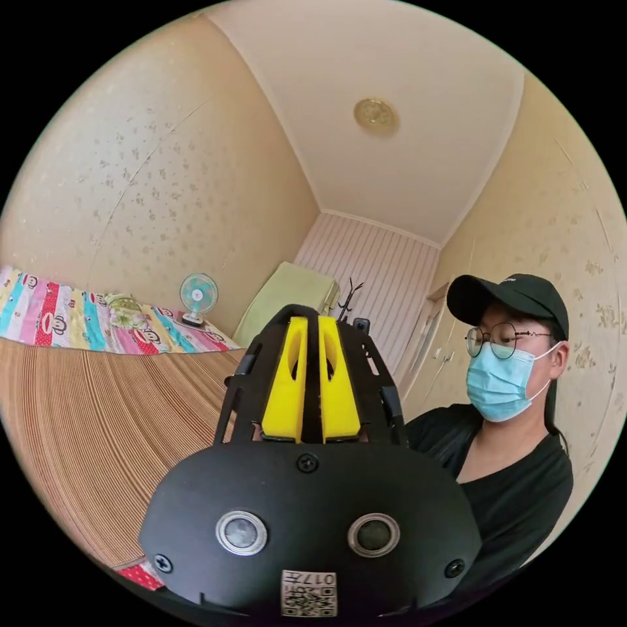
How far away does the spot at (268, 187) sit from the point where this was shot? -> 180 cm
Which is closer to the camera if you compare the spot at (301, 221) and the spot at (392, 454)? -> the spot at (392, 454)
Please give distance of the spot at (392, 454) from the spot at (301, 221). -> 305 cm
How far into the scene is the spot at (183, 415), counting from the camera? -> 58 cm
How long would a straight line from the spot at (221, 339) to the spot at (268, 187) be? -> 176 cm
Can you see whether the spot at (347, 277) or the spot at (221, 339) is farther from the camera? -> the spot at (347, 277)
